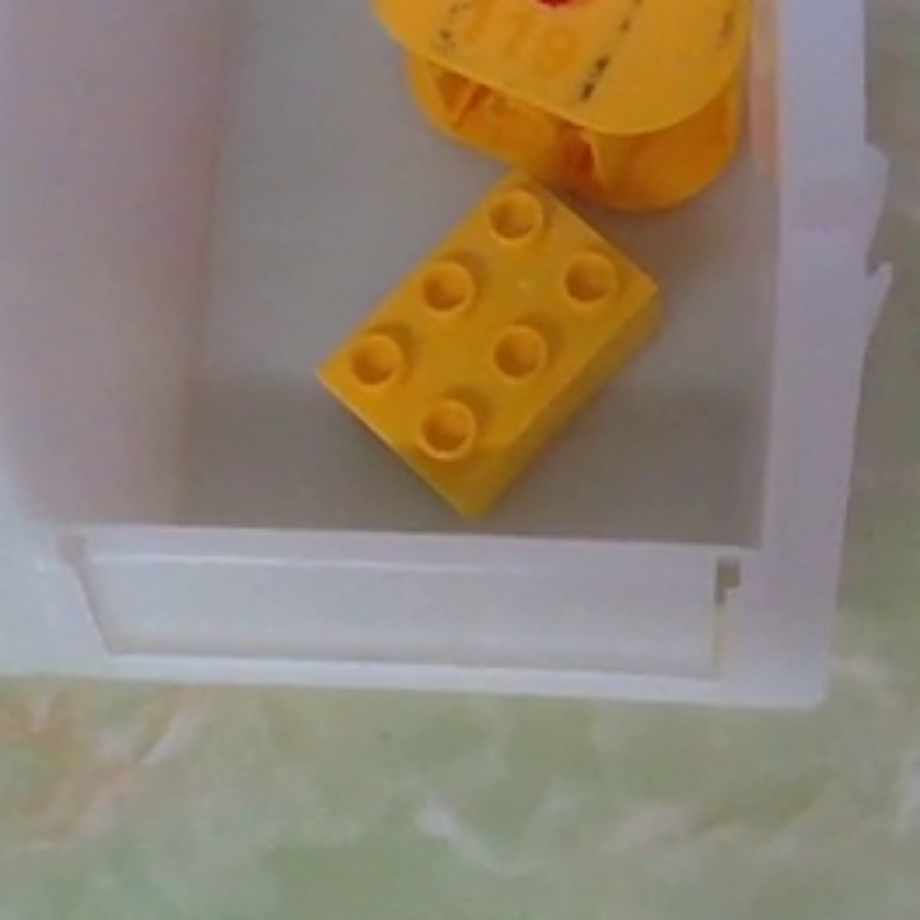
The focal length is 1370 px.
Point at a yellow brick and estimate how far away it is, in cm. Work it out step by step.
Location: (473, 362)
Edges: (393, 450), (596, 234)
Apparent size = √((596 − 393)² + (450 − 234)²) = 296 px
Real size ≈ 4.7 cm
Distance = focal length × real size / apparent size = 1370 × 4.7 / 296 = 21.8 cm
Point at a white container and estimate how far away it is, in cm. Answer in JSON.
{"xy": [124, 166], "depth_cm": 20.8}
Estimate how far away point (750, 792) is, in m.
0.22
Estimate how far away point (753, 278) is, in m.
0.24
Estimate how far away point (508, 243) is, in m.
0.21
